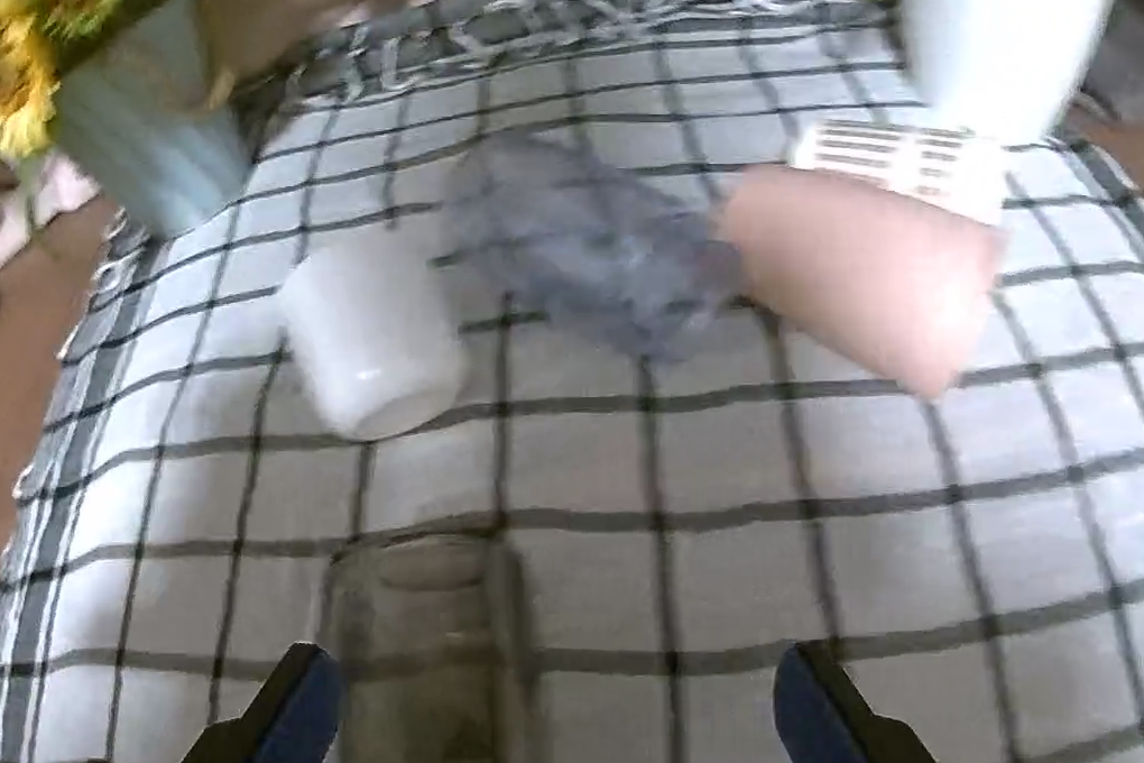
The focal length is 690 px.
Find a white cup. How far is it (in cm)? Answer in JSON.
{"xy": [374, 332], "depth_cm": 24.3}
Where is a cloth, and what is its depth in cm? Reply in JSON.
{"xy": [1083, 570], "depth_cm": 20.0}
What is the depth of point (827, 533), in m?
0.231
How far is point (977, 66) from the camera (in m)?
0.294
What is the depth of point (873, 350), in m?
0.230
